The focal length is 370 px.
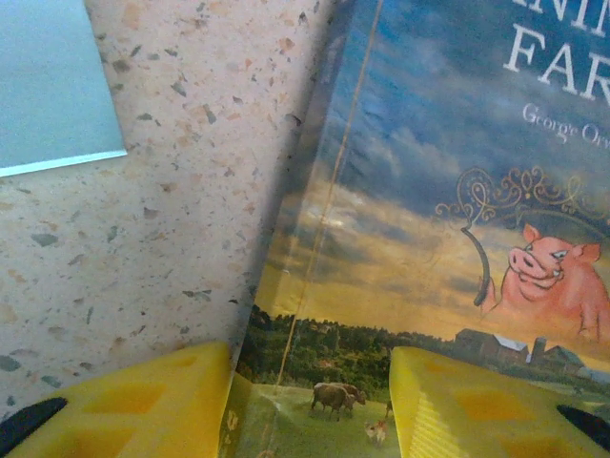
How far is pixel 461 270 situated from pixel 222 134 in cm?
7.1

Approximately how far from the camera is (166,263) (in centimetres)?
8.7

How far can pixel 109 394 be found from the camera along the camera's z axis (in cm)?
6.7

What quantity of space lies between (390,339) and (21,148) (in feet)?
0.29

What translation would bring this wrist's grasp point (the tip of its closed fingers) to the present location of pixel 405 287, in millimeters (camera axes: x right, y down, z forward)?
(24, -19, 2)

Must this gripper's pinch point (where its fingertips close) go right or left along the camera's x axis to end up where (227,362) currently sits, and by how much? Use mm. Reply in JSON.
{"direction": "left", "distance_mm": 20}

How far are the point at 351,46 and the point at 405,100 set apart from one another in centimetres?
1.9

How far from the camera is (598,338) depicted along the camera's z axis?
10.4 cm

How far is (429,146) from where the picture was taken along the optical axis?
0.10 metres

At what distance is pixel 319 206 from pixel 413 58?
0.05m

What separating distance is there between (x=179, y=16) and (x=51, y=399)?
0.272 ft

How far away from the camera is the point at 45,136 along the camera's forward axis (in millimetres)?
67

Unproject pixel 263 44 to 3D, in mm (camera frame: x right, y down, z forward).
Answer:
(-10, -47, 93)

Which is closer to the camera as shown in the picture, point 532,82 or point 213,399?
point 213,399

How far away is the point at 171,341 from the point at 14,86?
2.38 inches

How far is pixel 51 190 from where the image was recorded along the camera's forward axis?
7.7 cm

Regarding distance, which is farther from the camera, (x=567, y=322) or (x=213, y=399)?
(x=567, y=322)

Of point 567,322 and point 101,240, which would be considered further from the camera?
point 567,322

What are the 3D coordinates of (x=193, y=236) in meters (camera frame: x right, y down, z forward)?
(-0.027, 0.002, 0.089)

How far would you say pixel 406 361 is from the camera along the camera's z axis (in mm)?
80

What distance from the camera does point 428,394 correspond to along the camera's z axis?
0.218 ft

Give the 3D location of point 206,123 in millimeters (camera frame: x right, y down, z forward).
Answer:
(-24, -25, 89)

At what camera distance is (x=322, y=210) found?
0.291ft

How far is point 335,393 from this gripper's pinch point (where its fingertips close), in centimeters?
0.9
